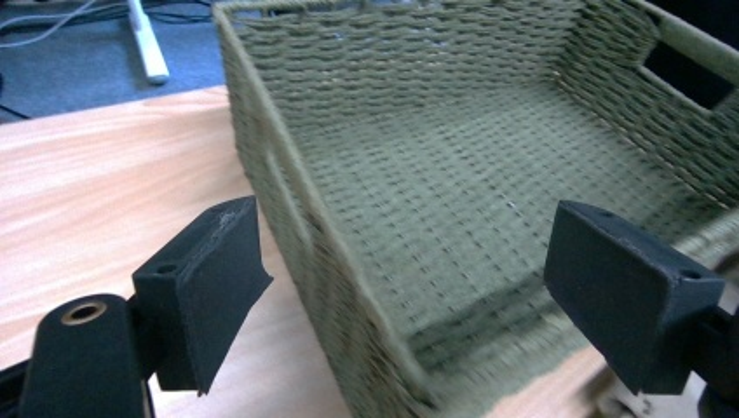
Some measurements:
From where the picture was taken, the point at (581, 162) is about 37.1 cm away.
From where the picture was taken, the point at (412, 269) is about 27.0 cm away.
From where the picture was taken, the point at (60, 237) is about 25.3 cm away.
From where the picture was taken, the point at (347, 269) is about 13.2 cm away.
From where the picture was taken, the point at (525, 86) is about 44.7 cm away.
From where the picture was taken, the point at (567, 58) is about 43.0 cm away.
